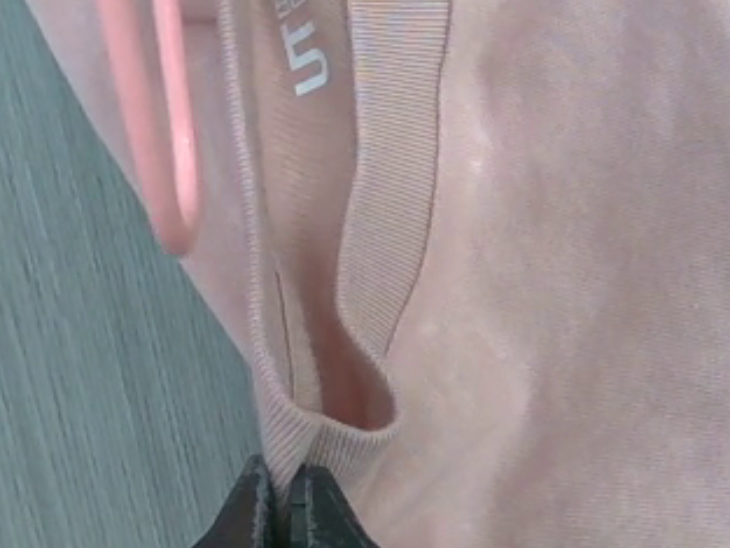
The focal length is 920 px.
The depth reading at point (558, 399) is 176 mm.
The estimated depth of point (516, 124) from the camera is 177 mm.
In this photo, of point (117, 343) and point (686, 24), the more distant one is point (117, 343).
